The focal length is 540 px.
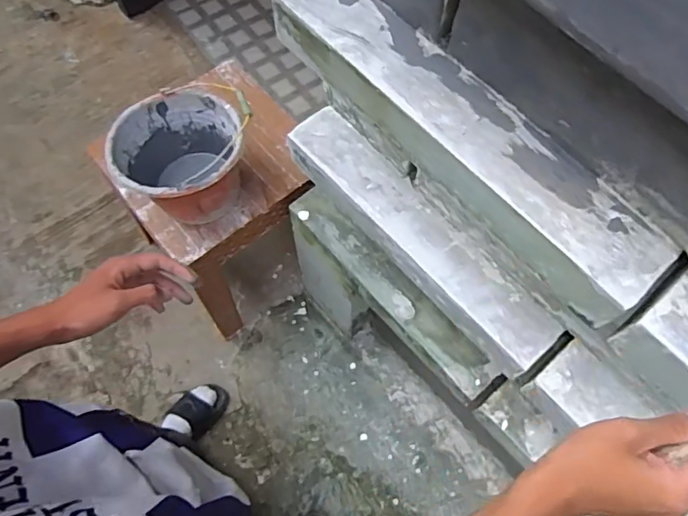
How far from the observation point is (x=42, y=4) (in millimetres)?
2143

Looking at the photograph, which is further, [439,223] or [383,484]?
[383,484]

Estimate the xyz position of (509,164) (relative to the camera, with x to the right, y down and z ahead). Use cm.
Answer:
(17.1, -9.7, 55.4)

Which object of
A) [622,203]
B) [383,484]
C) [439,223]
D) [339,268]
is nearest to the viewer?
[622,203]

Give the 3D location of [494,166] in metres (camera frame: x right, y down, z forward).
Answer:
(0.155, -0.094, 0.550)

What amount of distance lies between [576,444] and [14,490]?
40.3 centimetres

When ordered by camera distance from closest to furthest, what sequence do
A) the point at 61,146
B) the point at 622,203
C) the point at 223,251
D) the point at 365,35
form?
the point at 622,203
the point at 365,35
the point at 223,251
the point at 61,146

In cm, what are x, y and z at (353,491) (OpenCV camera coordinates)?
(2.7, 62.4, 145.0)

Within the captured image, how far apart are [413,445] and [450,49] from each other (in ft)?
3.770

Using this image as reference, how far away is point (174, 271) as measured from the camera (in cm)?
60.1

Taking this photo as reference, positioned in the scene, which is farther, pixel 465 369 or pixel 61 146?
pixel 61 146

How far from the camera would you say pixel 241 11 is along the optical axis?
7.039ft

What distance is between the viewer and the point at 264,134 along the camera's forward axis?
4.554 feet

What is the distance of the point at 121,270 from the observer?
1.864 feet

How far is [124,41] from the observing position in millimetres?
2062

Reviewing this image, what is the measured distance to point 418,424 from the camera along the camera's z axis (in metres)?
1.488

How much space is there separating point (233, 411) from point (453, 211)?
986 mm

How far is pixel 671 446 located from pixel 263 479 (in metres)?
1.259

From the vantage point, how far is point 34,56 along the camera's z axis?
6.763 ft

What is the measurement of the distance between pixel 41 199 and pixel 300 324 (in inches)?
38.30

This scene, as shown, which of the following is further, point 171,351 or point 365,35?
point 171,351

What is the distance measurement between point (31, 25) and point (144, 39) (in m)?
0.487

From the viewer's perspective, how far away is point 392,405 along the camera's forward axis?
1509mm
